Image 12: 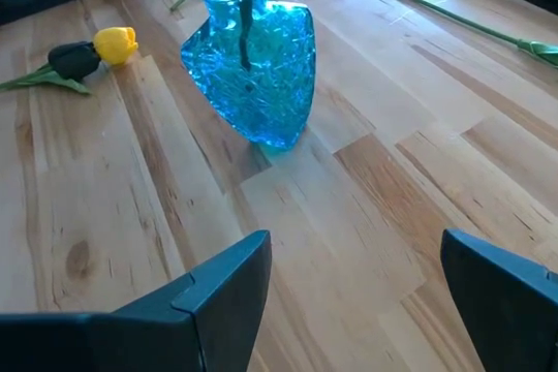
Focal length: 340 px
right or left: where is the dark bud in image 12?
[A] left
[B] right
[A]

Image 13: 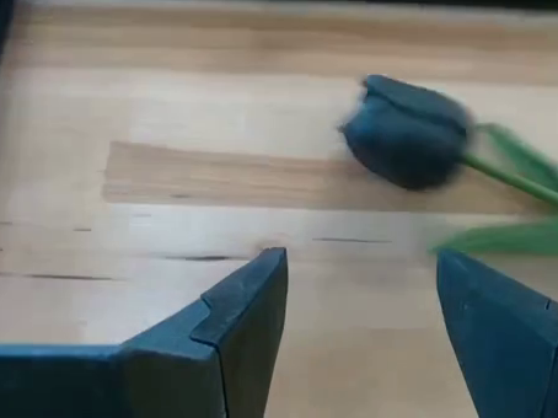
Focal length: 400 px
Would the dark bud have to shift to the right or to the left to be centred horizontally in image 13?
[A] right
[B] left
[B]

